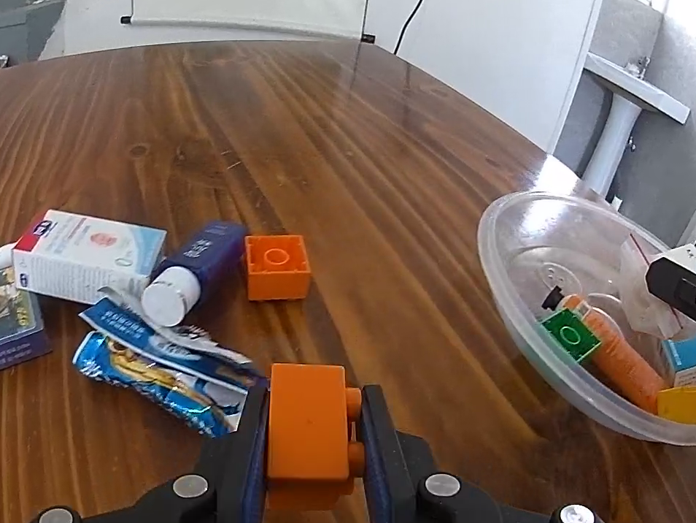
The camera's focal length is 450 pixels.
From the camera's view, does putting your hand on the right side of the orange toy brick seen at x=279, y=263 and pushing move the orange toy brick seen at x=279, y=263 toward the white cap seen at x=173, y=293? -> yes
On a slide of this picture viewed from its reverse side, which way from the white cap seen at x=173, y=293 is the orange toy brick seen at x=279, y=263, left or right? -> left
